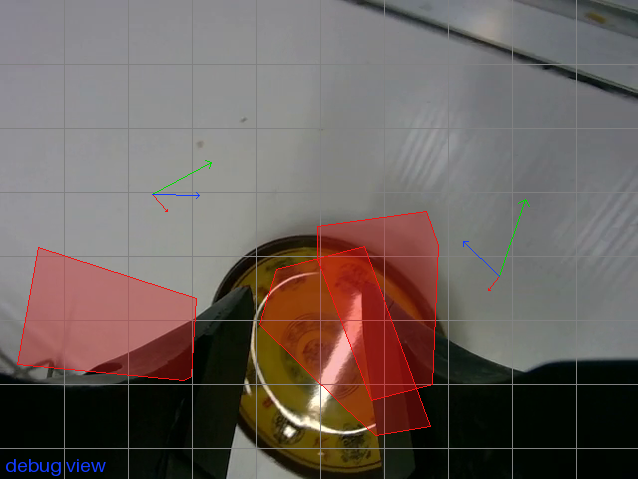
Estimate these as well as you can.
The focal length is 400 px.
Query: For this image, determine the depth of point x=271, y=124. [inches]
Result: 9.0
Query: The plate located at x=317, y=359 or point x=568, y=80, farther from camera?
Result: plate located at x=317, y=359
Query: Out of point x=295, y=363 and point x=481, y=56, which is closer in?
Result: point x=481, y=56
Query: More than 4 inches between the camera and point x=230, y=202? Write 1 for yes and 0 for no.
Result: 1
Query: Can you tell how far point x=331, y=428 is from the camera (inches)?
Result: 9.1
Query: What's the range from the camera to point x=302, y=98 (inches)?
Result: 8.6
